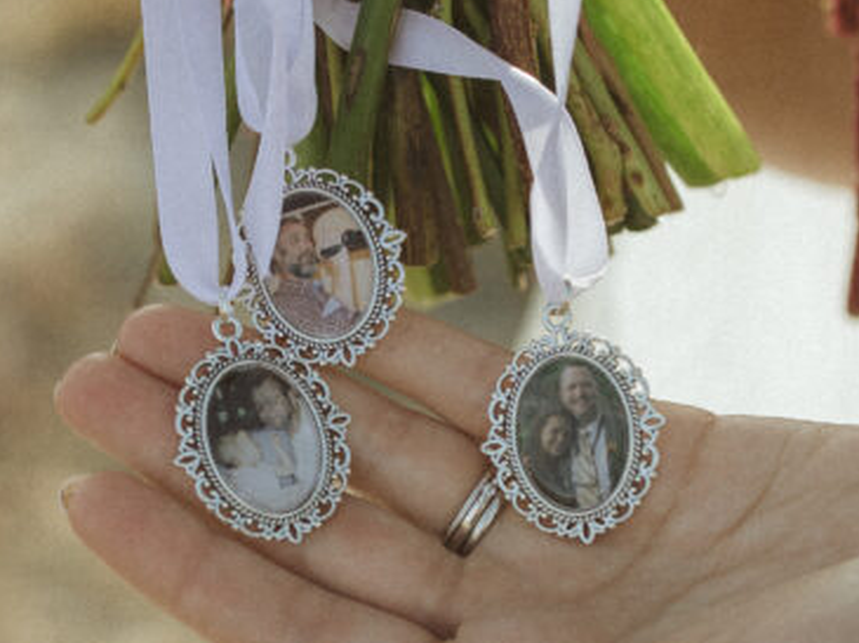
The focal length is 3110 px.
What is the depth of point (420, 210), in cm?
58.9
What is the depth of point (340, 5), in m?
0.56
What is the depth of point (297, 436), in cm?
57.6
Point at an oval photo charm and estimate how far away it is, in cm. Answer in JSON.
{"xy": [573, 434], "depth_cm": 58.1}
